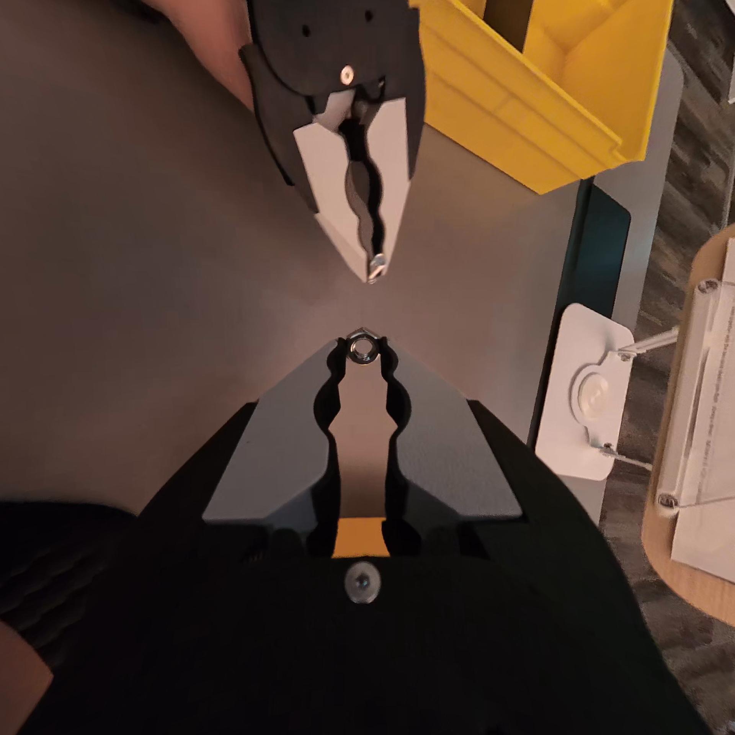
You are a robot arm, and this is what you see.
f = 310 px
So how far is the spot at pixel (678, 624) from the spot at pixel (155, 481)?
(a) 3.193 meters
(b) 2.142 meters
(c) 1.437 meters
(a) 3.193 meters
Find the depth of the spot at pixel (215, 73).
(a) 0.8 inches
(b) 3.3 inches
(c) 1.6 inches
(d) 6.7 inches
(d) 6.7 inches
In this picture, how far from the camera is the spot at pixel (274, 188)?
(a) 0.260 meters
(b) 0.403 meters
(a) 0.260 meters
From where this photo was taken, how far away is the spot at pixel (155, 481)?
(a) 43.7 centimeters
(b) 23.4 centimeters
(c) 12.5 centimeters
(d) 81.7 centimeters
(b) 23.4 centimeters
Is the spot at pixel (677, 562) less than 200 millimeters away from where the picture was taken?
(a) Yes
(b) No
(b) No
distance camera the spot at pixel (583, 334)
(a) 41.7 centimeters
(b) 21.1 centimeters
(a) 41.7 centimeters
